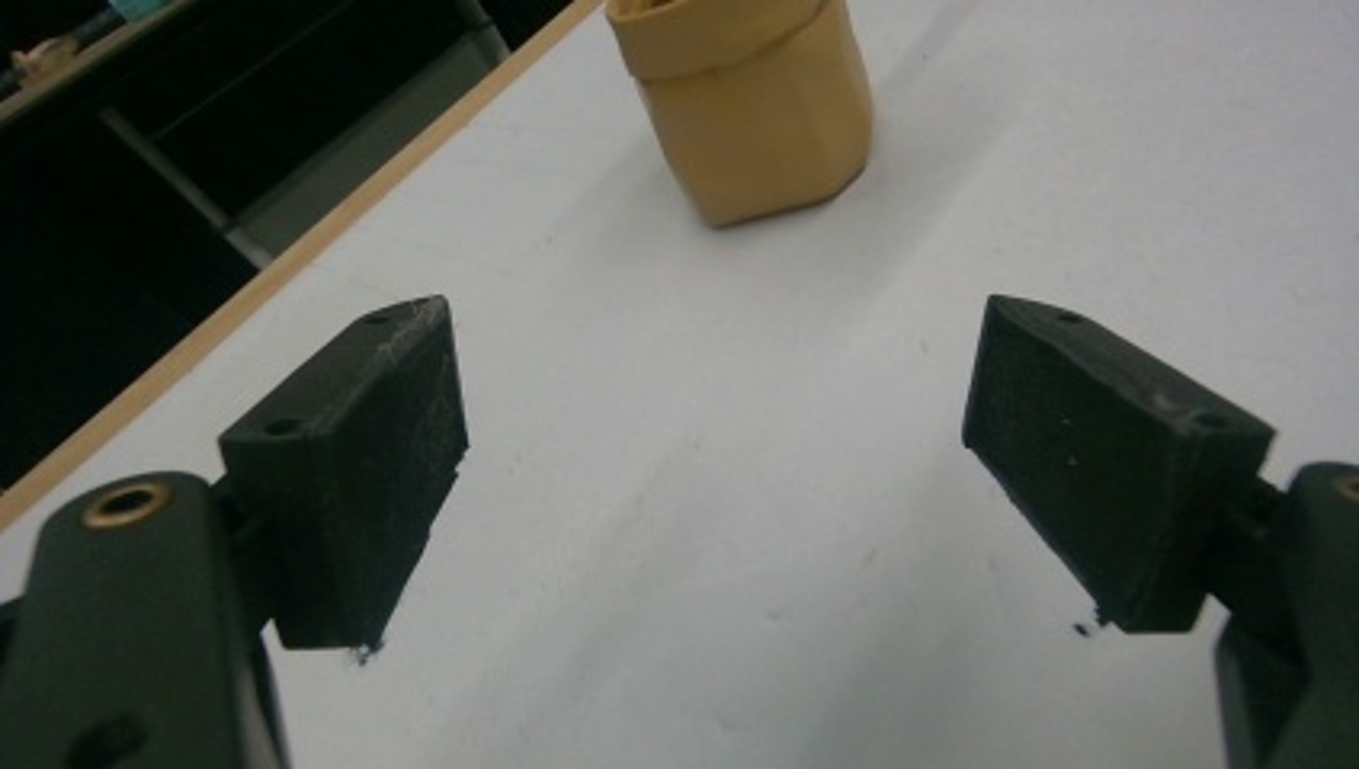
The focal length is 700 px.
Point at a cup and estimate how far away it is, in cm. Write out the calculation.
Pixel: (754, 107)
Edges: (652, 117), (863, 64)
Apparent span = sqrt((863 - 652)**2 + (117 - 64)**2) = 218 px
True span ~ 6.7 cm
Depth = focal length * true span / apparent span = 700 * 6.7 / 218 = 21.5 cm
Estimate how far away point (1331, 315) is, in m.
0.14
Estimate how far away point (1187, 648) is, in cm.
11.7
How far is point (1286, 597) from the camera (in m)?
0.06
